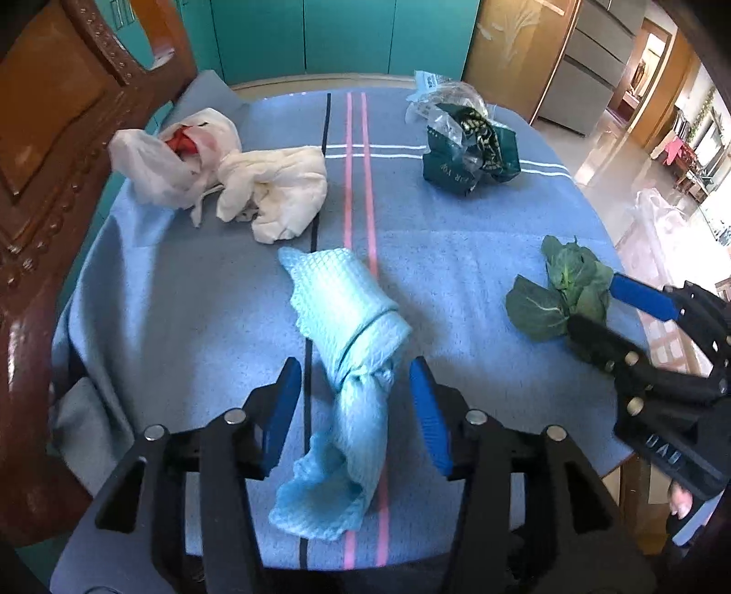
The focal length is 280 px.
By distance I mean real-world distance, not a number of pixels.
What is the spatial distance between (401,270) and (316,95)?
221mm

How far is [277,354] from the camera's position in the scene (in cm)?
13.6

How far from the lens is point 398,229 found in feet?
0.562

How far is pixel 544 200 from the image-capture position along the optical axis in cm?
19.0

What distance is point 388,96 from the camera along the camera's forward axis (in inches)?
9.47

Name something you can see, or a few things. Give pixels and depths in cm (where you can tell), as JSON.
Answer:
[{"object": "cloth-covered worktop", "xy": [457, 256], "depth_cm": 16.4}, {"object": "carved wooden chair", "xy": [50, 151]}]

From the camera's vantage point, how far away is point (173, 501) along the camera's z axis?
4.6 centimetres

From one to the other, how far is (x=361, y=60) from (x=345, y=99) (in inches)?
50.46

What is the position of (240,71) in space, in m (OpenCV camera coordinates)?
(-0.574, -1.123, 0.994)

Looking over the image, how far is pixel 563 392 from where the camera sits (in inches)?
4.89

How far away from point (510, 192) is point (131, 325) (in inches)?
11.56

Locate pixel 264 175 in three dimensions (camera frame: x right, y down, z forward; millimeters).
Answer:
(-49, -64, 137)

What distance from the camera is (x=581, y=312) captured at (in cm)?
12.0

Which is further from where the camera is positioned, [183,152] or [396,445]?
[183,152]

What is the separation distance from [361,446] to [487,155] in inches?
7.33

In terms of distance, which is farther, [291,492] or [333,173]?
[333,173]

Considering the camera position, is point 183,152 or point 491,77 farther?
point 491,77

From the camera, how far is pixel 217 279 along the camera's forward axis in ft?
0.502
